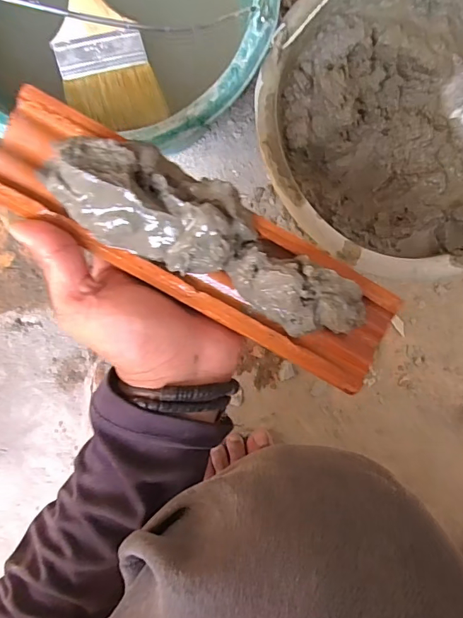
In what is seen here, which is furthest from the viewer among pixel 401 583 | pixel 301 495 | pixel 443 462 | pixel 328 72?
pixel 443 462

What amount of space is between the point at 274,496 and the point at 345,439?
0.38 meters

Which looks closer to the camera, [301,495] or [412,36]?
[301,495]

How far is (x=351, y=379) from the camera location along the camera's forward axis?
0.785ft

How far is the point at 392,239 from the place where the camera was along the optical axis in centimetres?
35.3

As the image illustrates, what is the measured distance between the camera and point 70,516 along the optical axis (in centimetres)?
23.9

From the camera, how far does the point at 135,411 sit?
0.728 feet

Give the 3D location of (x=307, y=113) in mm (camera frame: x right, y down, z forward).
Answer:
(65, -161, 360)

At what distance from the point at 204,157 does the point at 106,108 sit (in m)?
0.14

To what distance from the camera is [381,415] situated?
48.6cm

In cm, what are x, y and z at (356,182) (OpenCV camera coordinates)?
(11.1, -11.1, 37.5)

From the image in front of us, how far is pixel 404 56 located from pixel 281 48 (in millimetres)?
119

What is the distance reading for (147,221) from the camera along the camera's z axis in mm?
214

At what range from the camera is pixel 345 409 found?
0.48 meters

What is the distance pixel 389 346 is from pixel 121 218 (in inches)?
14.75

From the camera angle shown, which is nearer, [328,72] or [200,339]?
[200,339]

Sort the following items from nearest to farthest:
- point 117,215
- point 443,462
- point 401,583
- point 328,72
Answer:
point 401,583 < point 117,215 < point 328,72 < point 443,462

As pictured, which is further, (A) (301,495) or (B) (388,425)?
(B) (388,425)

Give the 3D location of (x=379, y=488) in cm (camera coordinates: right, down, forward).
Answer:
(4.9, 5.9, 13.4)

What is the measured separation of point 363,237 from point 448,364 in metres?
0.23

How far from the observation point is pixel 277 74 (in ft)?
1.08

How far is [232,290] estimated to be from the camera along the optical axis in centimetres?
24.2

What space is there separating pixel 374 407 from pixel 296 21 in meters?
0.39
